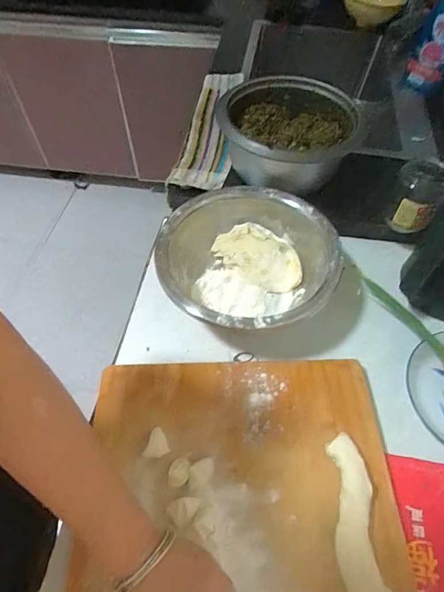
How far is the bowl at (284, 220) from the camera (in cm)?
61.7
